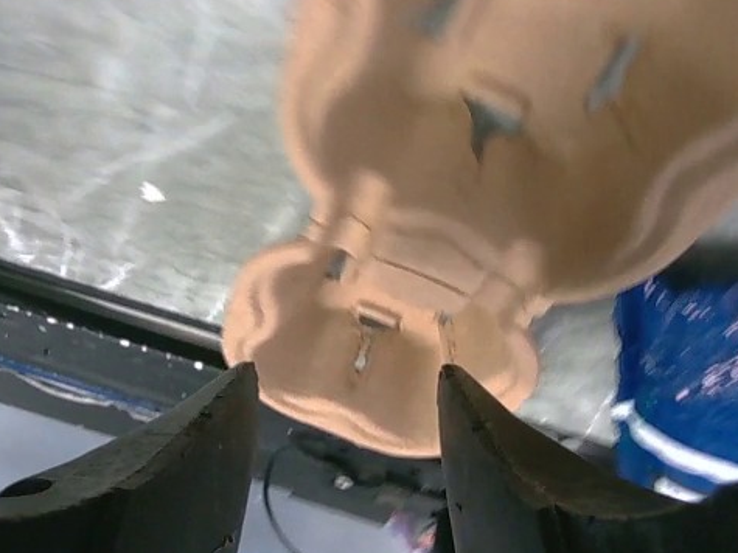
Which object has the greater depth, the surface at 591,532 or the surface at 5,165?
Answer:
The surface at 5,165
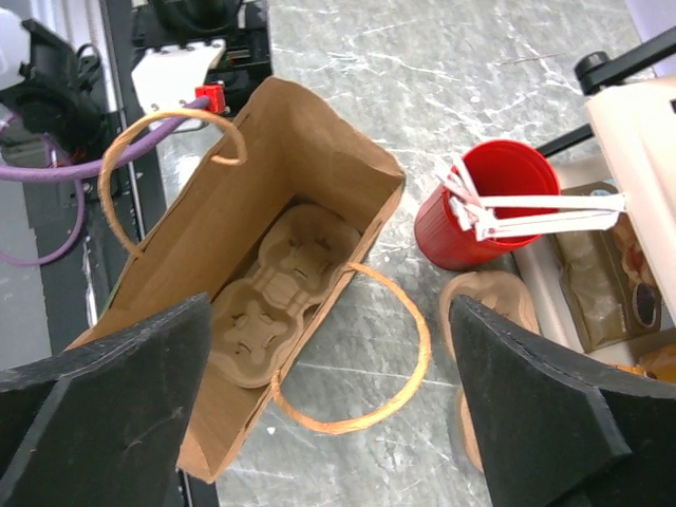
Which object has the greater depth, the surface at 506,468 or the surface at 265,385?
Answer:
The surface at 265,385
